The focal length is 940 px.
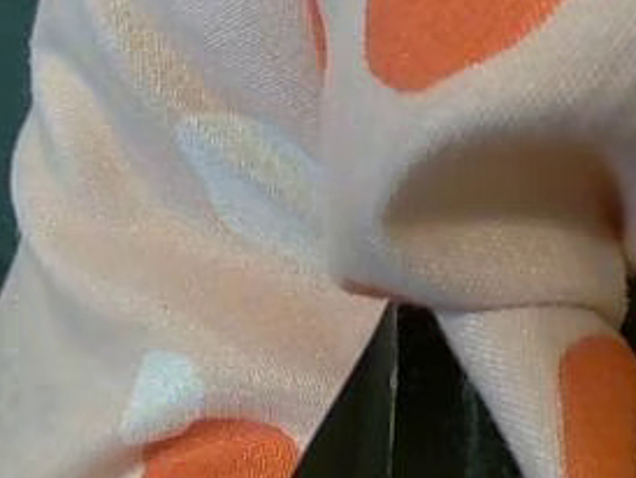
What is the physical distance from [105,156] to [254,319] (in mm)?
34

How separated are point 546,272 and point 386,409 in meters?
0.016

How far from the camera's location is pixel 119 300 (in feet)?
0.430

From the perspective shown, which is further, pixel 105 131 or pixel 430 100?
pixel 105 131

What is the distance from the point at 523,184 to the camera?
6.5 cm

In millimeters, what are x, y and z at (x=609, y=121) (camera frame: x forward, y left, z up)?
(60, -19, 8)

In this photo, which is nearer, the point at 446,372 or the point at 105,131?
the point at 446,372

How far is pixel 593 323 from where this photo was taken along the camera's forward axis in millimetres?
68

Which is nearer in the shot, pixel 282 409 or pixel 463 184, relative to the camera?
pixel 463 184

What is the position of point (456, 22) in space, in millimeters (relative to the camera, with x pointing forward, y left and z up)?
(63, -9, 15)

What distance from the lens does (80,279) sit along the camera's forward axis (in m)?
0.137

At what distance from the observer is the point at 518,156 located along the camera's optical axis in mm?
63

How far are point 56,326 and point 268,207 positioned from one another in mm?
50

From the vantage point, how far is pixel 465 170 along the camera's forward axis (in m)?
0.064

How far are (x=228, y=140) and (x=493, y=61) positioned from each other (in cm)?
5.4

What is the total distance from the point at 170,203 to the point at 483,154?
68 mm

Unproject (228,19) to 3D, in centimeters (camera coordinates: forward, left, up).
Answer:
(10.1, 0.9, 2.4)

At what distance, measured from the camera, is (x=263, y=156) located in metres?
0.107

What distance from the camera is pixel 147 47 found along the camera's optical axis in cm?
11.2

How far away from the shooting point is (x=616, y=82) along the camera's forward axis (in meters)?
0.058
